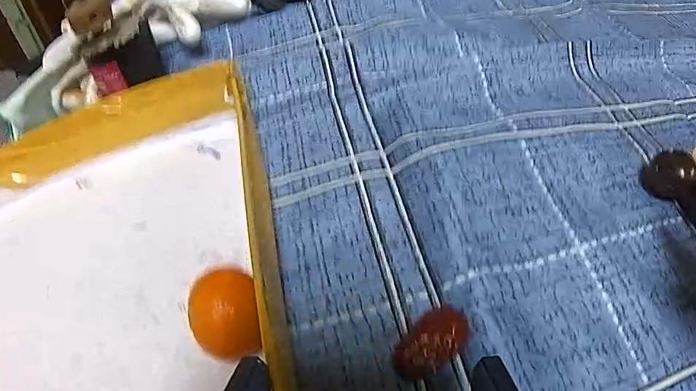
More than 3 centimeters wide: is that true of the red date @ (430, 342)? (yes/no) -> no
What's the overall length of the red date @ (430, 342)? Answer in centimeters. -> about 3.2 centimeters
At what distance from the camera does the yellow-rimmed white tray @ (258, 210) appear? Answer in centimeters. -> about 17.5 centimeters
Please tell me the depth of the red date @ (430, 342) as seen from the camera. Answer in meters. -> about 0.154 meters
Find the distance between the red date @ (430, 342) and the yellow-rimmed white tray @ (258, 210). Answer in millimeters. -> about 85 millimeters
